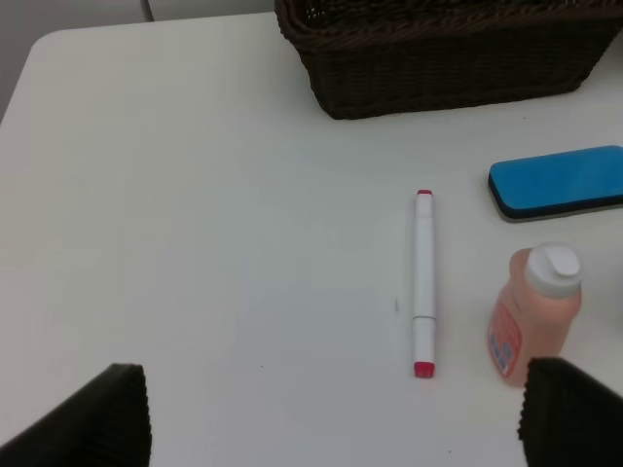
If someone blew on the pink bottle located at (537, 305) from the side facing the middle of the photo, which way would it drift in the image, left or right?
Right.
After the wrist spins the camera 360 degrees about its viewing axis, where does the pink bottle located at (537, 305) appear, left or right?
Right.
